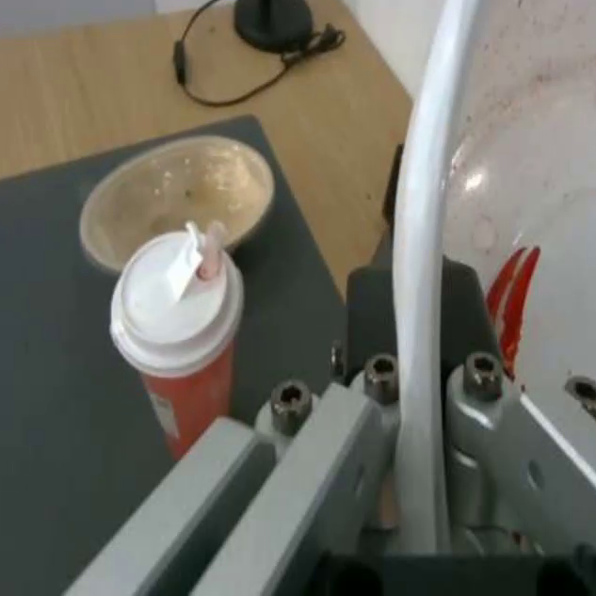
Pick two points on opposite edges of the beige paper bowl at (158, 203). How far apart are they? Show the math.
Real size ~ 21.5 cm
Edges: (80, 217), (274, 183)
Size in the image = sqrt((274 - 80)**2 + (217 - 183)**2) = 197 px
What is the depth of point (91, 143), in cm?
63.7
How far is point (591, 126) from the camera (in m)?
0.18
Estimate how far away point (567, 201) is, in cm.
18.1
